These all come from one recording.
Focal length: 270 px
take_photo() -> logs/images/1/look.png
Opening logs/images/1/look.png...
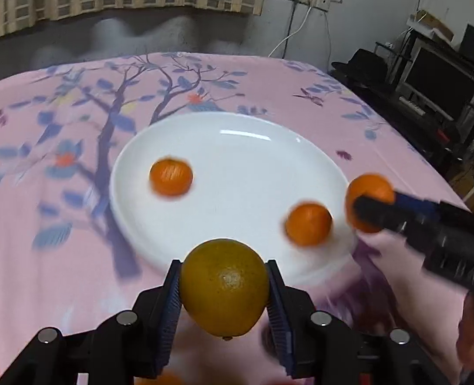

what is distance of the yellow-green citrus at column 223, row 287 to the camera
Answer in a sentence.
The range from the camera to the yellow-green citrus at column 223, row 287 is 10.0 cm.

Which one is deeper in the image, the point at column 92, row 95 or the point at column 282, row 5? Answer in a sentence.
Out of the point at column 282, row 5 and the point at column 92, row 95, the one further from the camera is the point at column 282, row 5.

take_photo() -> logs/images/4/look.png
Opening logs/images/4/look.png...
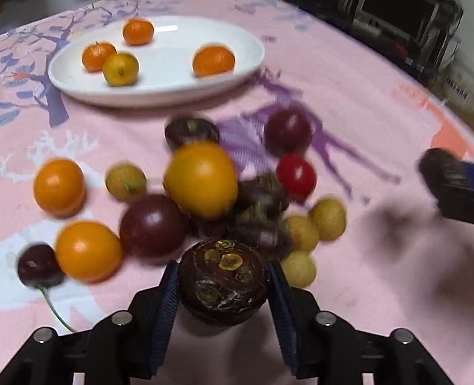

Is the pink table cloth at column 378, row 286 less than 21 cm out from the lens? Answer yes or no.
Yes

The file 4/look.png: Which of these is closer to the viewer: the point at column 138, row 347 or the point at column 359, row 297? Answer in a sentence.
Of the point at column 138, row 347 and the point at column 359, row 297, the shallower in depth is the point at column 138, row 347.

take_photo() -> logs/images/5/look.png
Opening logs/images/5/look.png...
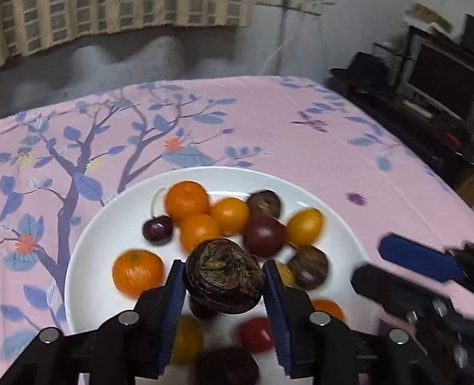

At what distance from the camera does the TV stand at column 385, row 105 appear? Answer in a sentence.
The range from the camera to the TV stand at column 385, row 105 is 97.7 cm.

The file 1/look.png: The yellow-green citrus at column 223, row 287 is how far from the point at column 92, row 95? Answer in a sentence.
The real-world distance between the point at column 92, row 95 and the yellow-green citrus at column 223, row 287 is approximately 40.6 cm.

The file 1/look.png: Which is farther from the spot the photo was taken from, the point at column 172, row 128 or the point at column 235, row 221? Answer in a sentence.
Between the point at column 172, row 128 and the point at column 235, row 221, the one lying at greater depth is the point at column 172, row 128.

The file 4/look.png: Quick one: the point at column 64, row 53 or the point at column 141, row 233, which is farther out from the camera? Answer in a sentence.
Comparing how far the point at column 141, row 233 and the point at column 64, row 53 are from the camera, the farther is the point at column 64, row 53.

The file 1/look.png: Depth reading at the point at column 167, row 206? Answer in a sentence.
As far as I can tell, the point at column 167, row 206 is 25.5 cm from the camera.

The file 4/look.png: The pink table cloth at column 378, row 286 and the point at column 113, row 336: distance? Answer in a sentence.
The distance separating the pink table cloth at column 378, row 286 and the point at column 113, row 336 is roughly 16.1 cm.

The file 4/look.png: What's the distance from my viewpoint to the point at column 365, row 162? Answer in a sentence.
The point at column 365, row 162 is at a depth of 22.8 cm.

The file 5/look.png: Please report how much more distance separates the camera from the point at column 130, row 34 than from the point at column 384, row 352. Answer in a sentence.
The offset in depth of the point at column 130, row 34 relative to the point at column 384, row 352 is 66.9 cm.

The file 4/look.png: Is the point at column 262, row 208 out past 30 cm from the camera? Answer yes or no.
No

